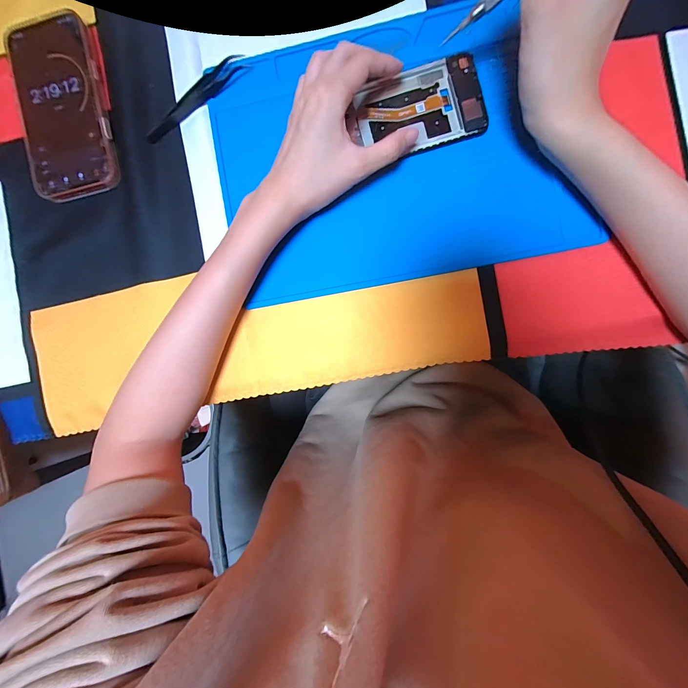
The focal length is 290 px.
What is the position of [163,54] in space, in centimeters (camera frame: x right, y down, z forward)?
(-17.1, -27.5, 27.9)

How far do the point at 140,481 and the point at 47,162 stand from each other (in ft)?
1.028

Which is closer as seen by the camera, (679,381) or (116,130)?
(116,130)

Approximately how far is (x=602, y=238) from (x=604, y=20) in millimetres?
142

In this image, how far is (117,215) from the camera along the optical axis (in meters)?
0.287

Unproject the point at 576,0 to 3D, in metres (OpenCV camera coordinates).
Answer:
(0.136, -0.200, 0.171)

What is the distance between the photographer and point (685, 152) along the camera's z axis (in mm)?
244

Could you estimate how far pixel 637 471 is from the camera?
39.0 centimetres

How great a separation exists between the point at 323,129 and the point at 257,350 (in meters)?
0.188

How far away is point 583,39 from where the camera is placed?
0.590ft

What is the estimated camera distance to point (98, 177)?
10.86 inches

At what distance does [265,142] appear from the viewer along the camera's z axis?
27.5 cm

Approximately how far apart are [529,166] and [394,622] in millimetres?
343

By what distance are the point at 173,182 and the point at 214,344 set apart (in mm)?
164

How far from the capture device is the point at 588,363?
46.9 cm

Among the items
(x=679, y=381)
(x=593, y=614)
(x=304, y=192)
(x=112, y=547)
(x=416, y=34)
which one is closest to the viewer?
(x=593, y=614)

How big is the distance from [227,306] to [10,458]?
87.8 cm

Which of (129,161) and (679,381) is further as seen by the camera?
(679,381)

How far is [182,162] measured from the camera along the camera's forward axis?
277mm

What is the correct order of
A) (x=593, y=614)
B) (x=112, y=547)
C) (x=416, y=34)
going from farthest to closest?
(x=416, y=34) > (x=112, y=547) > (x=593, y=614)

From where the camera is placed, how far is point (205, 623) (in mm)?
148

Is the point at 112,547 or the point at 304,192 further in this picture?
the point at 304,192

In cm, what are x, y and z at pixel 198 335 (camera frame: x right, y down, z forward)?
(-11.5, -0.7, 23.2)
